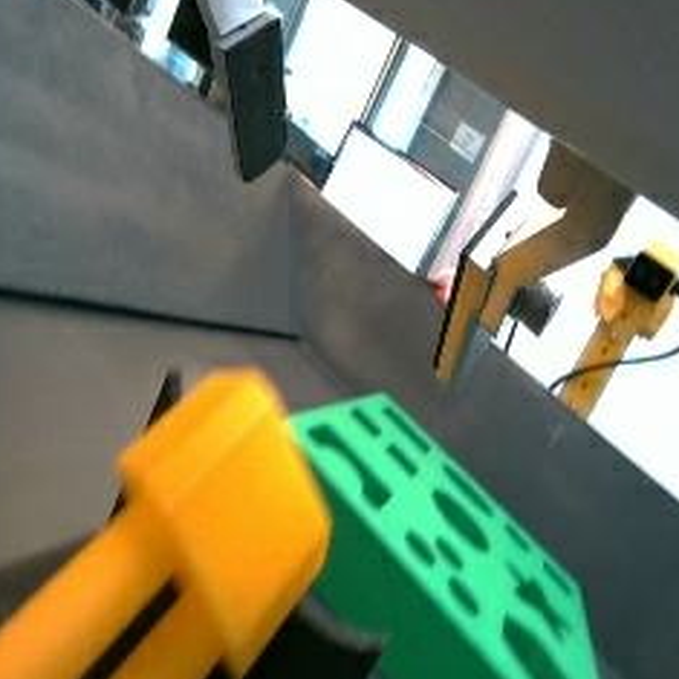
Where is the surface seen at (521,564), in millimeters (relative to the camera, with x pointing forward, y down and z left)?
(371, 138, -148)

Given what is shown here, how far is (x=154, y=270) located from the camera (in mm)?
409

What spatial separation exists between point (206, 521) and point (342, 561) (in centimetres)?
16.6

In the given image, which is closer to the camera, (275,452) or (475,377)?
(275,452)

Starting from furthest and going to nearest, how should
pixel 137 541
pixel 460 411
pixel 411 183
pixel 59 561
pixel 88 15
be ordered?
1. pixel 411 183
2. pixel 460 411
3. pixel 88 15
4. pixel 59 561
5. pixel 137 541

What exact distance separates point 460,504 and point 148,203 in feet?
1.141

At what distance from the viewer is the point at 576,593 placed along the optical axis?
1.325 ft

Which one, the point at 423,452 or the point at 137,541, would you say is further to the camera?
the point at 423,452

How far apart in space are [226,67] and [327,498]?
0.196 meters

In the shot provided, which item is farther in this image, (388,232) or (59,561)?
(388,232)

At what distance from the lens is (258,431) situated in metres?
0.133

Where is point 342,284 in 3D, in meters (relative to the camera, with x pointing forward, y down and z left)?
(0.642, -0.059, -0.004)

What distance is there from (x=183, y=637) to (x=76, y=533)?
0.371 feet

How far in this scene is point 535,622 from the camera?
1.004ft

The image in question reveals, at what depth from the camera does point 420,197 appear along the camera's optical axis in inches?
95.33

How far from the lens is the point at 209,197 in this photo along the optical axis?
50.0 centimetres

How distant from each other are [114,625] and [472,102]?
4.373m

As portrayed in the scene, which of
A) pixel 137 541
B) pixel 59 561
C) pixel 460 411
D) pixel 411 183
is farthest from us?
pixel 411 183

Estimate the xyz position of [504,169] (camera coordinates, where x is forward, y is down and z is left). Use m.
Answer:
(3.426, -0.971, -1.247)

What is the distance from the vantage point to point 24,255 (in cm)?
30.3

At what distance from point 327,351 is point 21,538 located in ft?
1.522

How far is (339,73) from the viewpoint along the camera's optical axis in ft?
14.152

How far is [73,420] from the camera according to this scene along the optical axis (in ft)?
0.832
